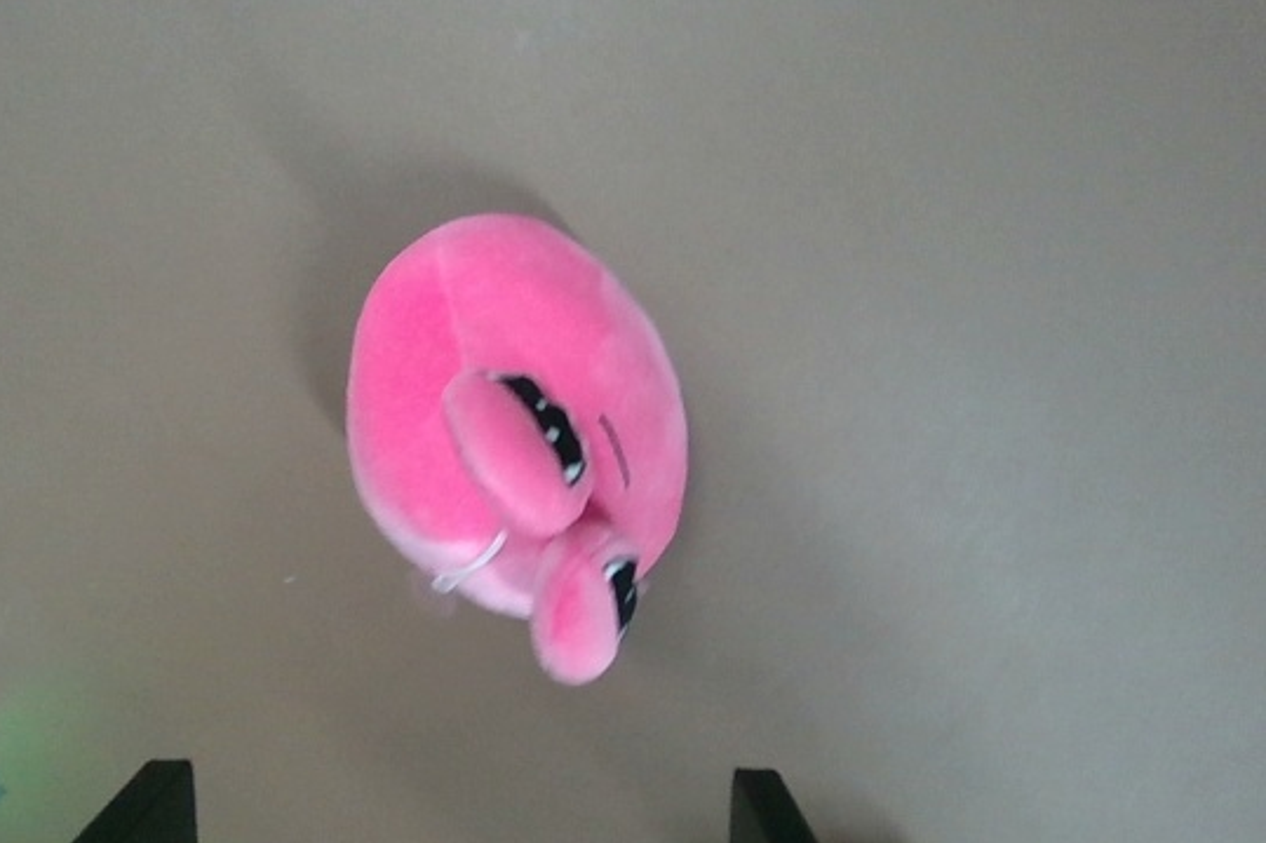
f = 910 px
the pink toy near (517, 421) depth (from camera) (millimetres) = 315
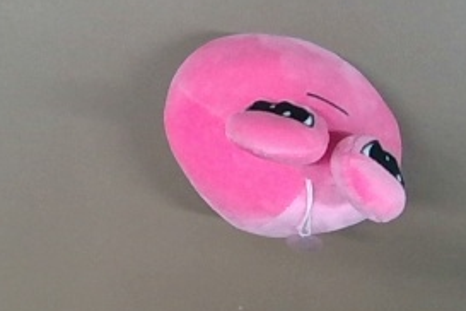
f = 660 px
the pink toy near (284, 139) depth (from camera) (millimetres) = 408
